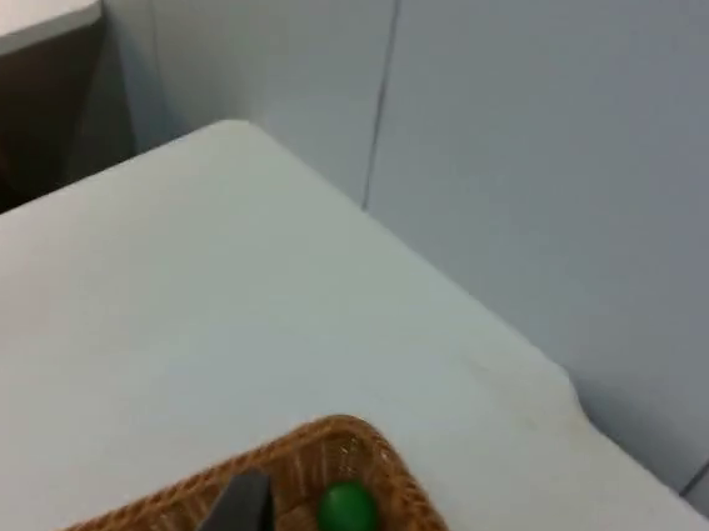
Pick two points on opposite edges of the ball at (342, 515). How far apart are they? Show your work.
Actual size ≈ 4.4 cm
Opposite edges: (317, 520), (377, 510)
Size in the image = √((377 − 317)² + (520 − 510)²) = 61 px
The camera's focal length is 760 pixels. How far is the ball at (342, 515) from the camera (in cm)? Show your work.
Distance = focal length × actual size / size in the image = 760 × 4.4 / 61 = 54.8 cm
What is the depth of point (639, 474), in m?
0.608
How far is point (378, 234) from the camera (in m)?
0.774
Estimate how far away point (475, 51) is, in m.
0.570
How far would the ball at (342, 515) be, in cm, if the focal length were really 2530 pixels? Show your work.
Distance = focal length × actual size / size in the image = 2530 × 4.4 / 61 = 182.5 cm
